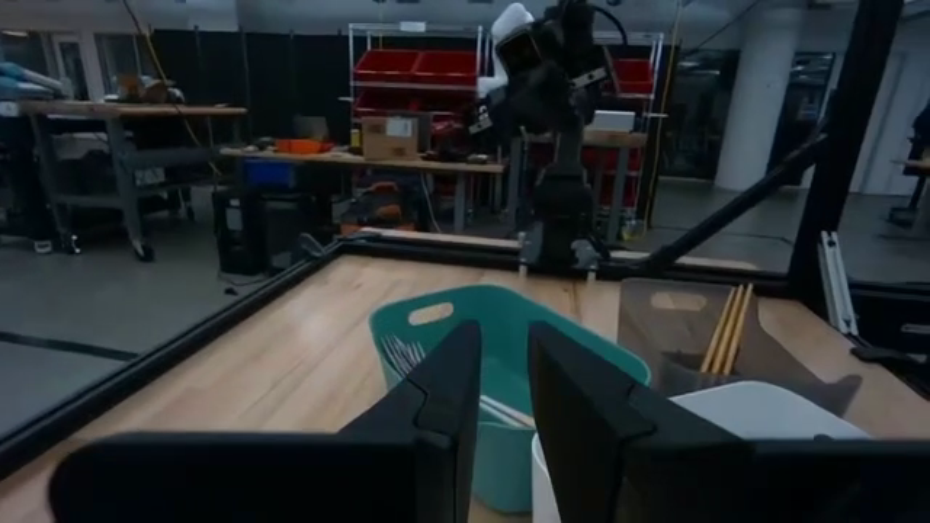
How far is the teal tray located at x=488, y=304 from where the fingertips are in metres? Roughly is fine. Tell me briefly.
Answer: The teal tray located at x=488, y=304 is 0.38 m away.
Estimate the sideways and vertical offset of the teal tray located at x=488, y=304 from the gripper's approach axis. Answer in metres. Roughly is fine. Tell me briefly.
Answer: Move 0.01 m to the right and 0.15 m down.
